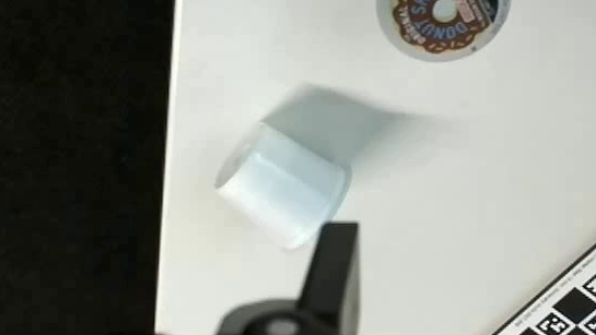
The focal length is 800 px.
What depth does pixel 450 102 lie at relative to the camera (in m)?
0.366

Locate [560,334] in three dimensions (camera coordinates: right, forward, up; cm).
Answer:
(14.5, 42.9, -9.3)

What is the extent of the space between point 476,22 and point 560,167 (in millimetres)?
131

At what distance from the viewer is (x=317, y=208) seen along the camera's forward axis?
0.362 m

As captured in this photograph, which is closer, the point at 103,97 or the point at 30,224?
the point at 103,97

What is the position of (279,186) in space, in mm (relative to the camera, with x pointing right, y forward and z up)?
(-7, 358, -8)

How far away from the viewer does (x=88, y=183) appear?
60.61 inches

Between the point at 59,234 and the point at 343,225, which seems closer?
the point at 343,225

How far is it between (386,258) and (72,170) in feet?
3.876

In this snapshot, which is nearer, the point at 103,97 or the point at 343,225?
the point at 343,225

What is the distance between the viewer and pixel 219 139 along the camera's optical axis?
1.257ft

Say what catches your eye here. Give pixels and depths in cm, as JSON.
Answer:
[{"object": "tipped pod", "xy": [284, 184], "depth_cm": 35.9}, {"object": "standing pod", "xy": [444, 3], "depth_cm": 28.2}]

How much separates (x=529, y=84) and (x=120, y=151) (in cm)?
120.7

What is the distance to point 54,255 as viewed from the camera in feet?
5.418

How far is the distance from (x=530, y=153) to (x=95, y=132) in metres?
1.184

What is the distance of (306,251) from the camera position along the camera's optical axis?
0.429m

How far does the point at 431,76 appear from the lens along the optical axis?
35.8 centimetres

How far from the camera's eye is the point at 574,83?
0.356 meters
